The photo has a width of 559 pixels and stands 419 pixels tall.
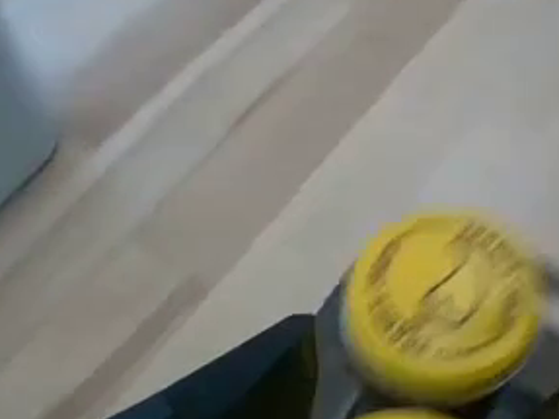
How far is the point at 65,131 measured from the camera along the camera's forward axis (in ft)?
1.11

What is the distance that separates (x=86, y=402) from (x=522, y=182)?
0.21m

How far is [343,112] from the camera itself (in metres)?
0.33

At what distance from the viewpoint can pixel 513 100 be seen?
31.9cm

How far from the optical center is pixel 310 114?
1.076 feet

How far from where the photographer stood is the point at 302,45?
35.3cm

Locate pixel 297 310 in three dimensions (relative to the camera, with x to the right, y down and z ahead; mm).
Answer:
(8, 43, 274)

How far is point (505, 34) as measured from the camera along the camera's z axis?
34.3 centimetres

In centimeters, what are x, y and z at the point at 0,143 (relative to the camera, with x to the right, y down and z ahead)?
(-11.4, -2.8, 30.0)

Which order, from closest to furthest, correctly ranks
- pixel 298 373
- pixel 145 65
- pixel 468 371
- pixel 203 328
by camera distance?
pixel 298 373 → pixel 468 371 → pixel 203 328 → pixel 145 65

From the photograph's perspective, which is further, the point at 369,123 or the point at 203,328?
the point at 369,123

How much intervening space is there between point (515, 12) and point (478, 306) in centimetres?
26.2

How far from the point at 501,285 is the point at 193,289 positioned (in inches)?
6.45

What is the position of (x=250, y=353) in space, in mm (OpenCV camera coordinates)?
(-4, 20, 91)

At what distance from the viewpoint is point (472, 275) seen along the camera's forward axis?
0.15 m

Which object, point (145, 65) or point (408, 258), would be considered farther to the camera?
point (145, 65)

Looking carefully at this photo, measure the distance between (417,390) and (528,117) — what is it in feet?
0.70

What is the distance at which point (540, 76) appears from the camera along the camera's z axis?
1.065 ft

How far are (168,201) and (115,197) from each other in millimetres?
24

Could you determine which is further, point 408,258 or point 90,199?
point 90,199

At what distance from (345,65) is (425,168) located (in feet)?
0.26

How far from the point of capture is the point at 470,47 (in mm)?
340

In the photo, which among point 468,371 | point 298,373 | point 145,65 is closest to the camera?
point 298,373
